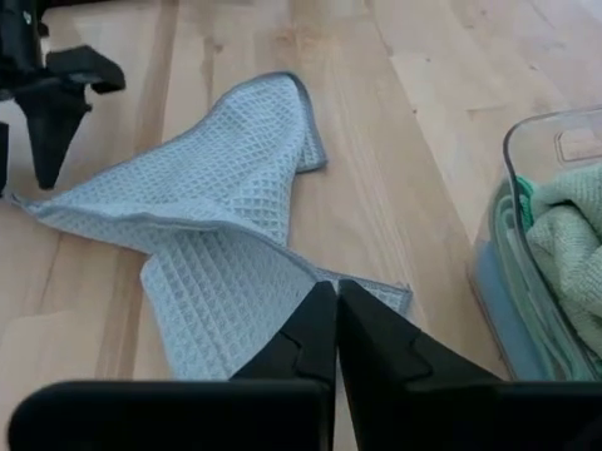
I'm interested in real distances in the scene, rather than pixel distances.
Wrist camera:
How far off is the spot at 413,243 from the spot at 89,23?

approx. 492 millimetres

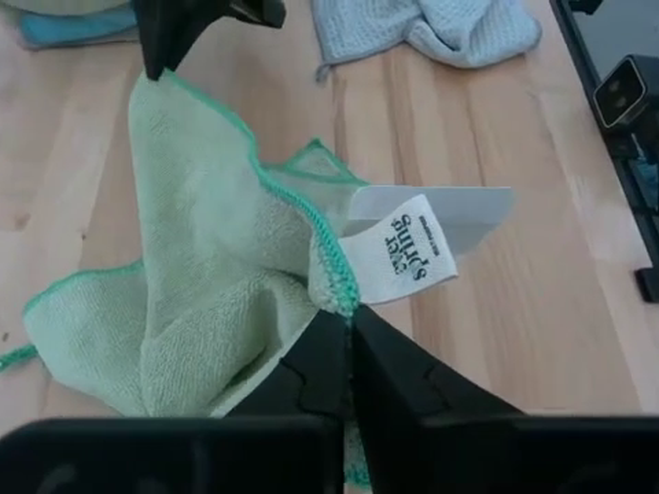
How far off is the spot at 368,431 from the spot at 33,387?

approx. 271 millimetres

